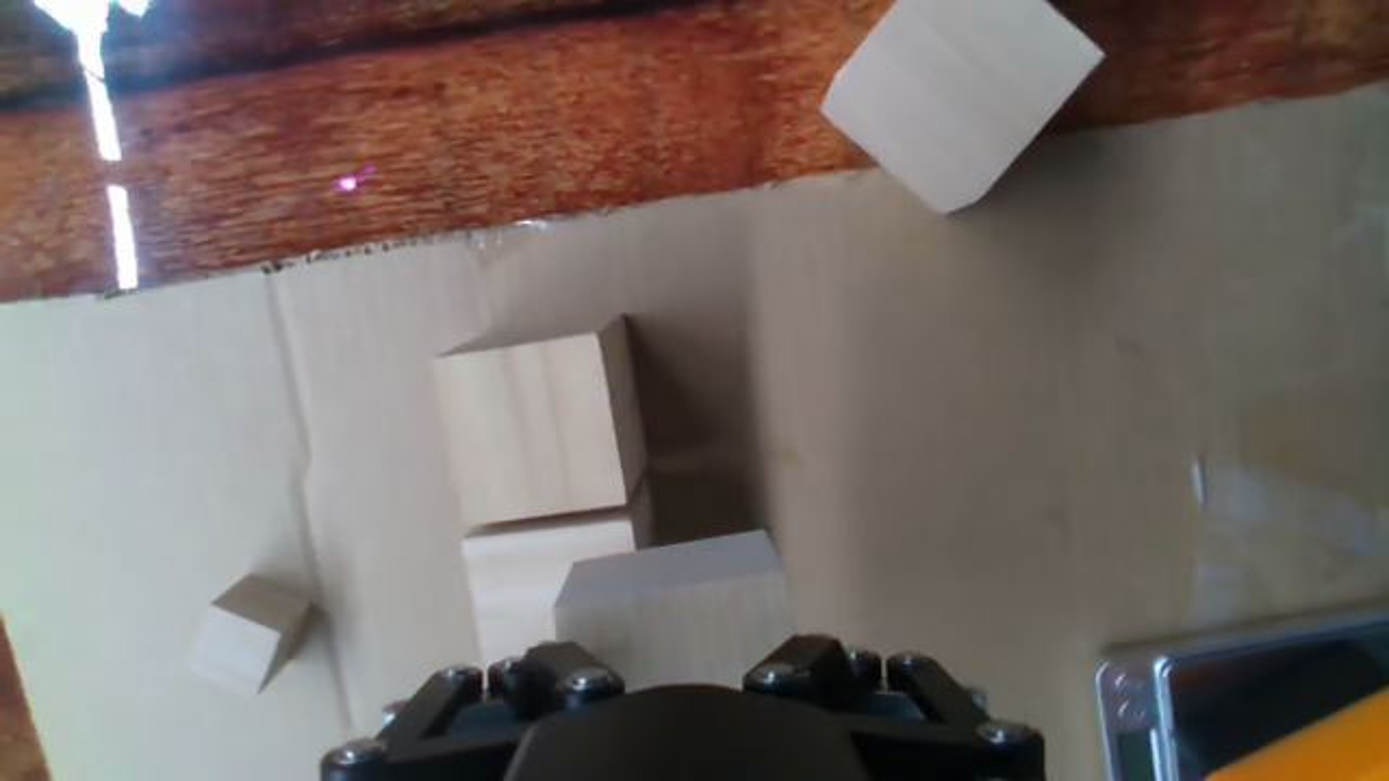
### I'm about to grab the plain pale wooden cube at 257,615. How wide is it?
The width across the plain pale wooden cube at 257,615 works out to 36 millimetres.

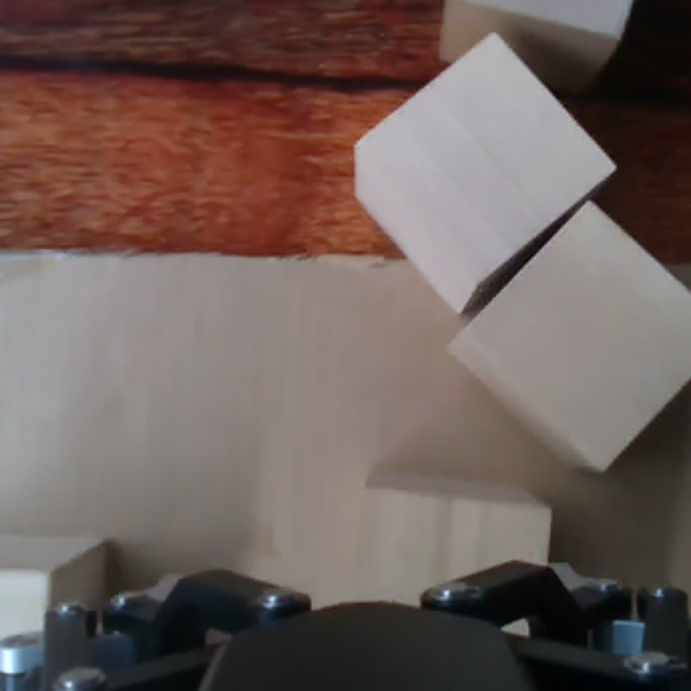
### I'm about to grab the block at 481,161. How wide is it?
The width across the block at 481,161 works out to 76 millimetres.

